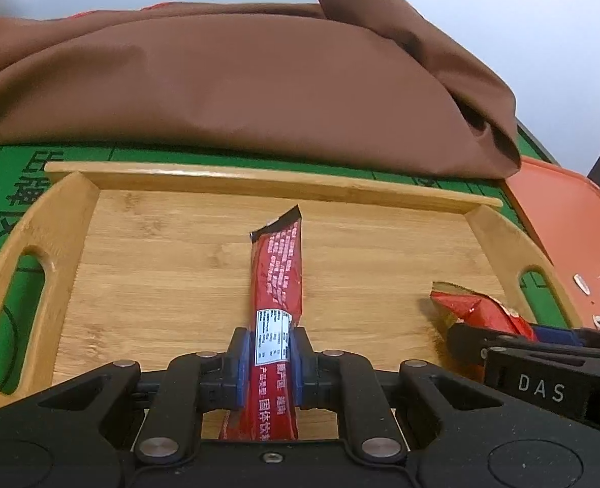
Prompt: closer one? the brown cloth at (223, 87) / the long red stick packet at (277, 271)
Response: the long red stick packet

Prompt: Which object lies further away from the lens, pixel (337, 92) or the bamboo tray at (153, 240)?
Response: pixel (337, 92)

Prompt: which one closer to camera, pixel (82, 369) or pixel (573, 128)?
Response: pixel (82, 369)

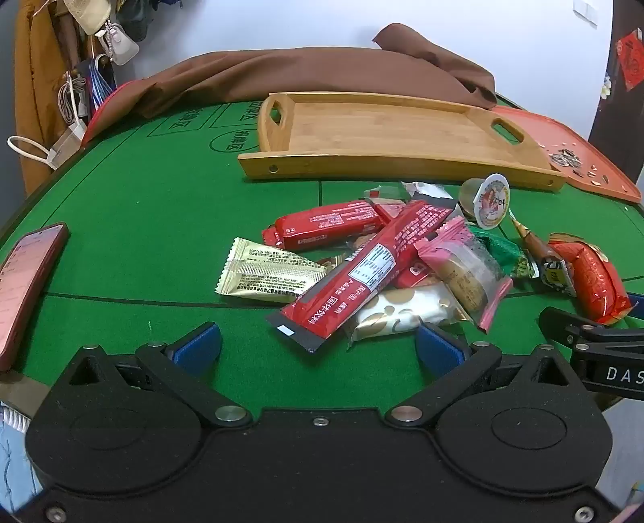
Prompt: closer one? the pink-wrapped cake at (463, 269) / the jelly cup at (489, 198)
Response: the pink-wrapped cake

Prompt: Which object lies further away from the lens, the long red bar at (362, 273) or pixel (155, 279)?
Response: pixel (155, 279)

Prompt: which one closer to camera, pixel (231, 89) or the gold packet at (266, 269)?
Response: the gold packet at (266, 269)

